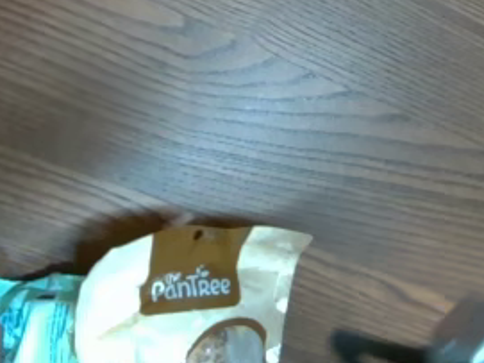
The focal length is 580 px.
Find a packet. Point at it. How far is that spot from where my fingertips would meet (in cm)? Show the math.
Where the fingertips would meet: at (271, 316), depth ≈ 9.5 cm
Packet: at (184, 294), depth ≈ 37.8 cm
Ahead = object depth - fingertip depth = 37.8 - 9.5 = 28.3 cm
Right of the fingertips ≈ -5.9 cm
Down from the fingertips ≈ 8.6 cm
Distance = sqrt(ahead^2 + right^2 + down^2) = sqrt(28.3^2 + (-5.9)^2 + 8.6^2) = 30.2 cm
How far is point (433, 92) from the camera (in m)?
0.457
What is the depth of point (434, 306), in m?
0.465
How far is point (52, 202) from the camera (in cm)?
37.7
